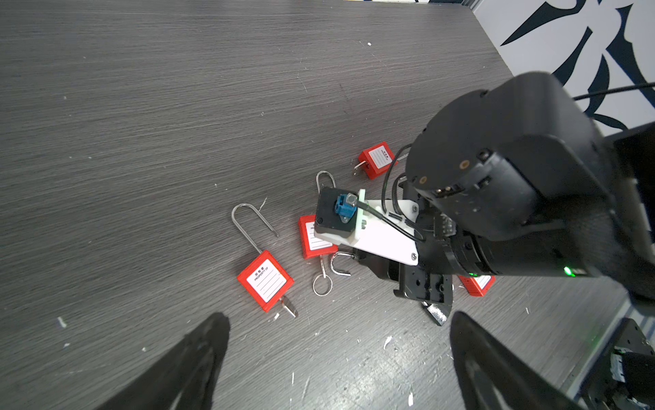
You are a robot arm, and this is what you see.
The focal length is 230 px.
Which is closest to the camera between pixel 198,53 and pixel 205,244? pixel 205,244
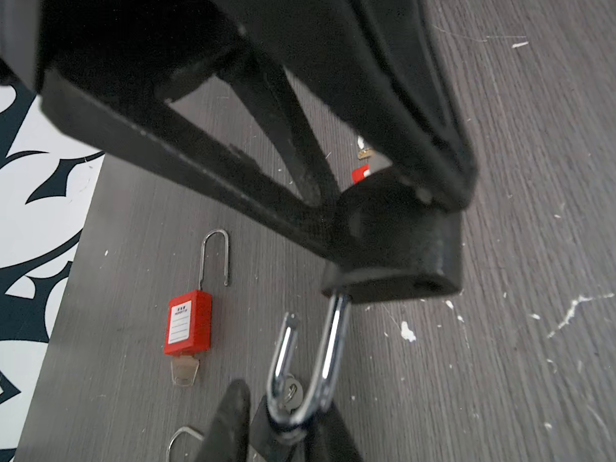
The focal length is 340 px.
Which is closest to the camera between pixel 614,111 and pixel 485,137? pixel 614,111
